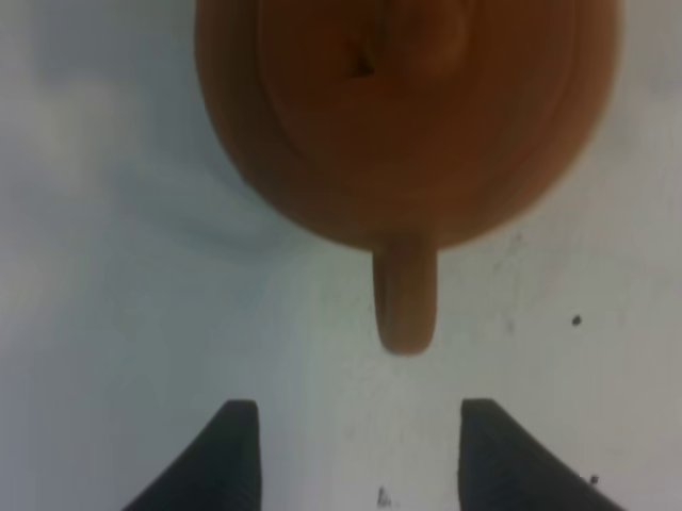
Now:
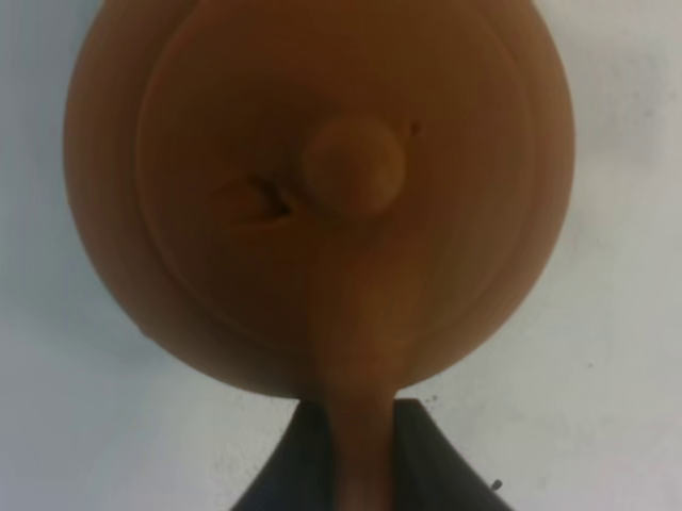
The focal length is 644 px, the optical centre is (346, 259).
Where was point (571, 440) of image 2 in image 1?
[649, 282]
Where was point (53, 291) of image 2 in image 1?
[192, 138]
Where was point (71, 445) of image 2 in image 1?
[206, 275]
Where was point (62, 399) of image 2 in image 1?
[198, 235]
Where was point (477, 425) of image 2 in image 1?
[559, 266]
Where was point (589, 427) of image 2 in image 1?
[667, 269]
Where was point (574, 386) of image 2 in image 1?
[653, 230]
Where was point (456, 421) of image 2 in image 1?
[539, 261]
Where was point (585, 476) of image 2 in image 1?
[662, 317]
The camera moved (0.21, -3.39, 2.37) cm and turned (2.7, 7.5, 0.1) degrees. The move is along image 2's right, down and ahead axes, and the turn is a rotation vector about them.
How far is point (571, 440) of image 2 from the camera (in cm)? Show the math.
Match in image 1: (649, 282)
Lens distortion: small
Corrected for the turn = (649, 282) rotated by (-2.7, -7.5, -0.1) degrees = (552, 310)
Disparity in y = 310 - 440 = -130 px
Pixels from centre = 310 - 259 = 51 px
Depth = (focal length * move down - pixels from centre * move ahead) / disparity = (644 * (-3.39) - 51 * 2.37) / (-130) = (-2183.16 - 120.87) / (-130) = -2304.03 / (-130) = 17.7 cm
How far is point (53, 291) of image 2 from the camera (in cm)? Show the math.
Match in image 1: (192, 138)
Lens distortion: small
Corrected for the turn = (192, 138) rotated by (-2.7, -7.5, -0.1) degrees = (101, 165)
Disparity in y = 165 - 291 = -126 px
Pixels from centre = 165 - 259 = -94 px
Depth = (focal length * move down - pixels from centre * move ahead) / disparity = (644 * (-3.39) - (-94) * 2.37) / (-126) = (-2183.16 - (-222.78)) / (-126) = -1960.38 / (-126) = 15.6 cm
